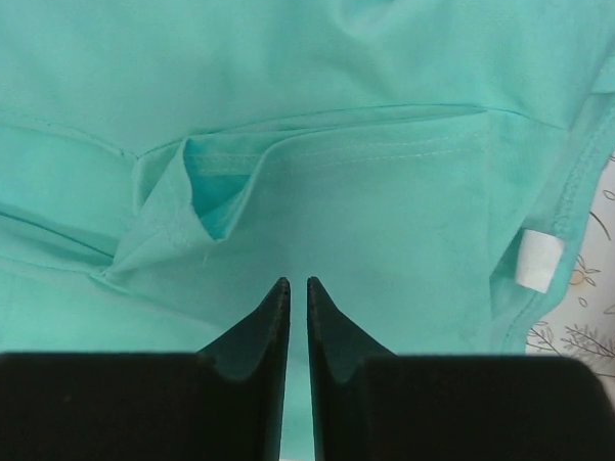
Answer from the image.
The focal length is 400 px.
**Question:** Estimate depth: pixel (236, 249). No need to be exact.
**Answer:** 7 in.

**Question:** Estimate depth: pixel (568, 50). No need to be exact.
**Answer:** 7 in.

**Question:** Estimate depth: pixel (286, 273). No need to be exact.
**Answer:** 7 in.

